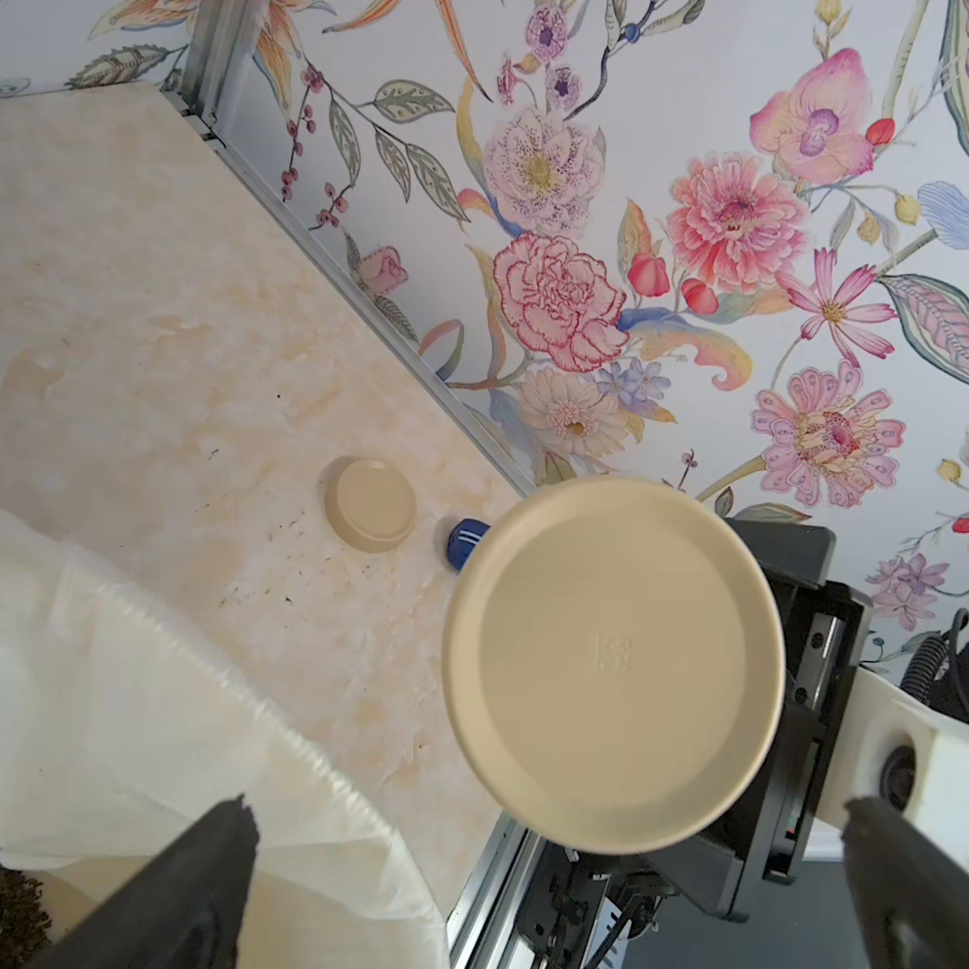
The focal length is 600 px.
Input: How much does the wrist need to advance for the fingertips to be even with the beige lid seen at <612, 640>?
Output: 4.6cm
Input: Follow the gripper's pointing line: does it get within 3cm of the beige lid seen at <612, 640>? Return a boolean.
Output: true
